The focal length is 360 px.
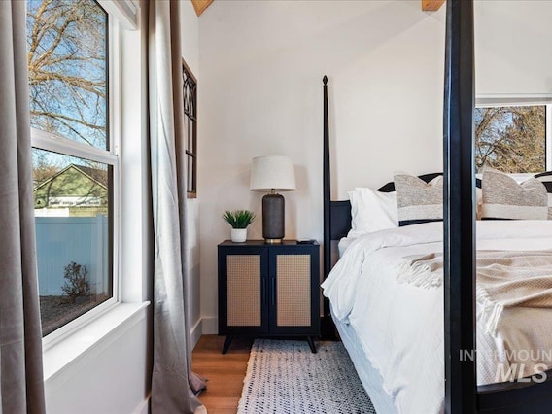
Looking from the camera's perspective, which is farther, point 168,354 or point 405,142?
point 405,142

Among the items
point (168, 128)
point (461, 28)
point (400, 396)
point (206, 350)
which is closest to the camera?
point (461, 28)

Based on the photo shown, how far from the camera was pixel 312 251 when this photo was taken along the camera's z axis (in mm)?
2586

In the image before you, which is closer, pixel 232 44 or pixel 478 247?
pixel 478 247

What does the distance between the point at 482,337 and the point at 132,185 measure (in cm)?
148

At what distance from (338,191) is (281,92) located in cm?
95

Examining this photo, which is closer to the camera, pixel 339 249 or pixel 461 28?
pixel 461 28

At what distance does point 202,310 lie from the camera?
2.99 metres

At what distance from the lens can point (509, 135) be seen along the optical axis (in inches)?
121

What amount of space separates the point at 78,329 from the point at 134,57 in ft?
3.92

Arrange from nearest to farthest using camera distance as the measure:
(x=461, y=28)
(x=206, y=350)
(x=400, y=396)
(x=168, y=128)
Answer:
(x=461, y=28) < (x=400, y=396) < (x=168, y=128) < (x=206, y=350)

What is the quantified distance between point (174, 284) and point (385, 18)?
275 cm

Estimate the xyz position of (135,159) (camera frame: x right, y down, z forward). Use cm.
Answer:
(-65, -22, 170)

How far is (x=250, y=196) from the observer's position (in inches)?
118

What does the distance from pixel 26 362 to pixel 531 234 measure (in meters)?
2.17

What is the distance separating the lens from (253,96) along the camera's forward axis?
3013mm

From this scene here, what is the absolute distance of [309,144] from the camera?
9.88 feet

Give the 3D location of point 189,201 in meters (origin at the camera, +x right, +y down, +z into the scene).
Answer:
(-0.63, -0.04, 2.64)

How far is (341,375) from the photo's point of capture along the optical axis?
2.17 m

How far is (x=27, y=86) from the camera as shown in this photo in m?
0.76

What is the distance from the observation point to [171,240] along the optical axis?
5.49 ft

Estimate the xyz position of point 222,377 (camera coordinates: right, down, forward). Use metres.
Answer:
(-0.32, 1.02, 2.19)

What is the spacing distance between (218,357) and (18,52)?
221 centimetres
